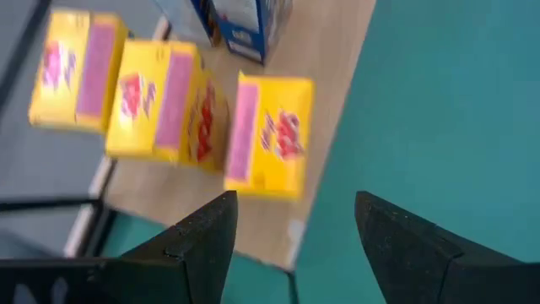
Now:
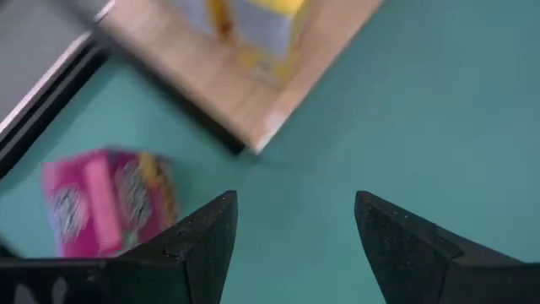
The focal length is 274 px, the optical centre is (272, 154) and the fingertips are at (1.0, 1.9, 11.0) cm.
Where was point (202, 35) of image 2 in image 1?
[200, 176]
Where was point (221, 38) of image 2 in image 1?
[219, 174]
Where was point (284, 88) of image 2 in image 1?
[293, 197]
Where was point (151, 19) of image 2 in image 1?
[149, 177]
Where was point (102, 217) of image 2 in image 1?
out of view
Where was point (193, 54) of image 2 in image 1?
[196, 194]
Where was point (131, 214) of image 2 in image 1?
out of view
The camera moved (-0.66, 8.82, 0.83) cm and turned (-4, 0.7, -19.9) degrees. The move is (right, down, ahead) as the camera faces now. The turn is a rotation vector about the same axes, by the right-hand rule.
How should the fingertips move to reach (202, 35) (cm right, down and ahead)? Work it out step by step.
Match in image 1: (200, 176)
Lens distortion: small
With the camera's turn undone = (200, 176) rotated by (4, -0.7, 19.9) degrees = (197, 131)
Disparity in y = 131 − 35 = 96 px
Pixels from centre = 131 − 154 = -23 px
Depth = (focal length × move down − pixels from centre × move ahead) ÷ disparity = (274 × 8.82 − (-23) × 0.83) ÷ 96 = (2416.68 − (-19.09)) ÷ 96 = 2435.77 ÷ 96 = 25.4 cm
Right of the camera = (x − centre x) × depth ÷ focal length = (202 − 272) × 25.4 ÷ 274 = -6.5 cm
Down from the camera = (y − centre y) × depth ÷ focal length = (35 − 154) × 25.4 ÷ 274 = -11.0 cm
From the fingertips = (right, down, depth) − fingertips = (-6.5, -11.0, 25.4) − (1.0, 1.9, 11.0) = (-7.5, -12.9, 14.4) cm
Would the fingertips close on that exact spot? no
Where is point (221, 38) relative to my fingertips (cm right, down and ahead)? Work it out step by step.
Match in image 1: (219, 174)
Lens distortion: small
With the camera's turn undone = (219, 174) rotated by (4, -0.7, 19.9) degrees = (215, 135)
Disparity in y = 135 − 38 = 97 px
Pixels from centre = 135 − 154 = -19 px
Depth = (focal length × move down − pixels from centre × move ahead) ÷ disparity = (274 × 8.82 − (-19) × 0.83) ÷ 97 = (2416.68 − (-15.77)) ÷ 97 = 2432.45 ÷ 97 = 25.1 cm
Right of the camera = (x − centre x) × depth ÷ focal length = (221 − 272) × 25.1 ÷ 274 = -4.7 cm
Down from the camera = (y − centre y) × depth ÷ focal length = (38 − 154) × 25.1 ÷ 274 = -10.6 cm
From the fingertips = (right, down, depth) − fingertips = (-4.7, -10.6, 25.1) − (1.0, 1.9, 11.0) = (-5.7, -12.5, 14.1) cm
Would the fingertips close on that exact spot? no
